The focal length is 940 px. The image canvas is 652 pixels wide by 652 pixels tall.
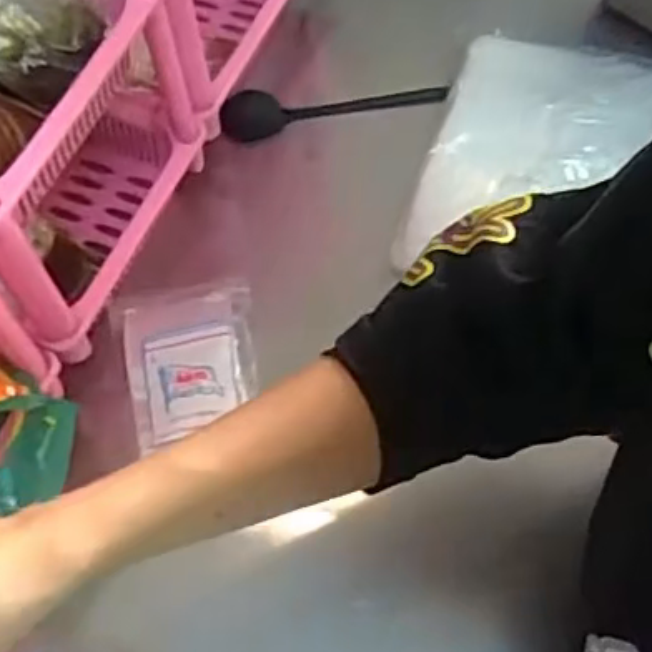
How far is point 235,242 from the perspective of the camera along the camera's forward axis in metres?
0.82

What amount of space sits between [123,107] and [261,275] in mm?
205

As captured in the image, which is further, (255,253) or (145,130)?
(255,253)

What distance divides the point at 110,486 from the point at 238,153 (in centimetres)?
43.0

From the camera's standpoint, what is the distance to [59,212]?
72.2cm

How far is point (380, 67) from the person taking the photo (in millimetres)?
866

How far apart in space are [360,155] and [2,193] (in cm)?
35.5

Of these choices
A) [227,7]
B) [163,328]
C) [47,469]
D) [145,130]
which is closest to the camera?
[47,469]

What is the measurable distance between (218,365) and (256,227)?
21.7 centimetres

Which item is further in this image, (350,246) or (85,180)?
(350,246)

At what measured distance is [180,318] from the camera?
25.66 inches

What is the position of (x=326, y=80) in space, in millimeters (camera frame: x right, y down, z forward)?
(1, -229, 872)

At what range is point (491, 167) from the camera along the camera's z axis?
0.69 metres

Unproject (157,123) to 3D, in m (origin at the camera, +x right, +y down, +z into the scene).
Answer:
(-0.125, -0.150, 0.702)

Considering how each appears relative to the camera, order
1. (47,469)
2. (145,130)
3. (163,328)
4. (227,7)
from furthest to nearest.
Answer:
(227,7), (145,130), (163,328), (47,469)

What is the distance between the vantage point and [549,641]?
570 millimetres

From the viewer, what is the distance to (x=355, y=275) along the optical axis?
2.874ft

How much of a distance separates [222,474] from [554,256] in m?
0.16

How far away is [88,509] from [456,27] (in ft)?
1.91

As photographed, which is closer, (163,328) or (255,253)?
(163,328)

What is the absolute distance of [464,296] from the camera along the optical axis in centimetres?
39.3

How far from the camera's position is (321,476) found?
404mm

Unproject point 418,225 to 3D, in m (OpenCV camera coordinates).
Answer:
(0.068, -0.074, 0.683)
